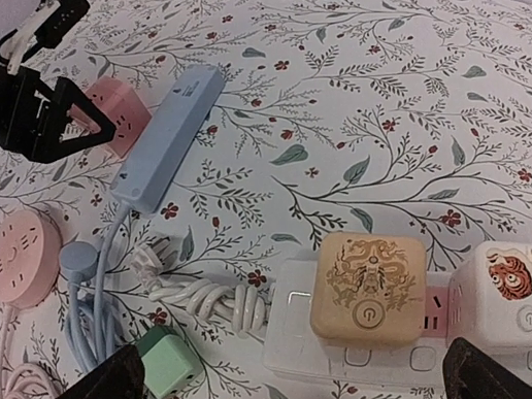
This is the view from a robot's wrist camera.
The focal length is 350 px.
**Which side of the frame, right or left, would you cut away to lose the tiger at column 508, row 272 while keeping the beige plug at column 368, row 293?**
right

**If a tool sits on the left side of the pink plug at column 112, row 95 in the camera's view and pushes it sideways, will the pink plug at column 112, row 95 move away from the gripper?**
no

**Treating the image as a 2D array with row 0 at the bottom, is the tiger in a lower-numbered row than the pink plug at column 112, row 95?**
yes

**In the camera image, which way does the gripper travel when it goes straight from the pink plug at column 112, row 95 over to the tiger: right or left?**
right

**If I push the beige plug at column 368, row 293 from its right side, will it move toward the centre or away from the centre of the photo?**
toward the centre

